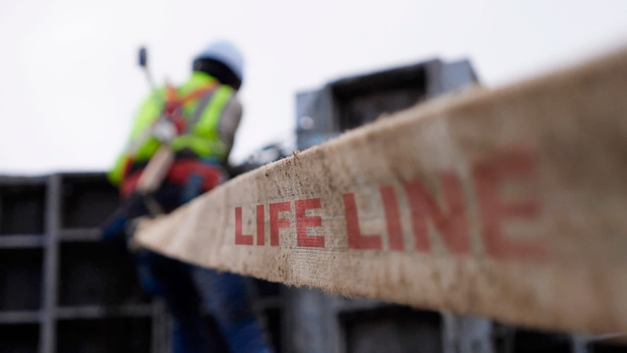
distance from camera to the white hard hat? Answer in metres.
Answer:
The white hard hat sits about 4.39 m away.
